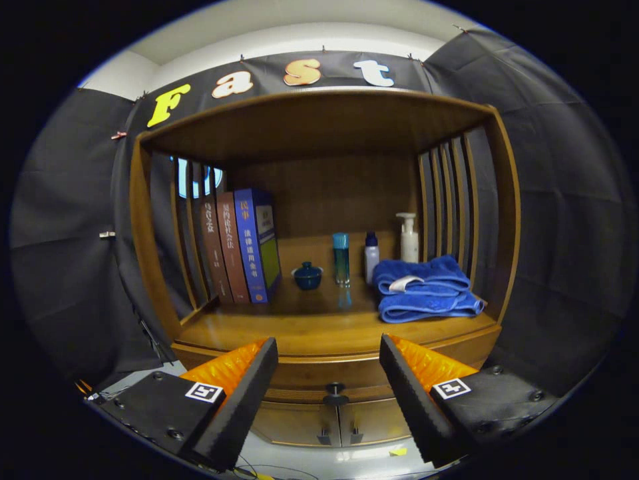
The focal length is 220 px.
Prompt: Camera distance of the pump bottle at column 408, row 237 in cm? Just the number.
Response: 48.4

Prompt: Camera distance of the countertop at column 296, row 330 in cm? Just the number.
Response: 32.0

Prompt: Camera distance of pixel column 340, row 379 in cm? Just the number.
Response: 23.8

Prompt: Camera distance of pixel column 334, row 403 in cm? Just the number.
Response: 21.8

Prompt: Camera distance of pixel column 394, row 257 in cm? Just the number.
Response: 57.9

Prompt: Camera distance of pixel column 361, row 92 in cm? Just the number.
Response: 20.2

Prompt: What's the distance to pixel column 468, row 175 from the camera position in cm? Just the number.
Response: 30.7

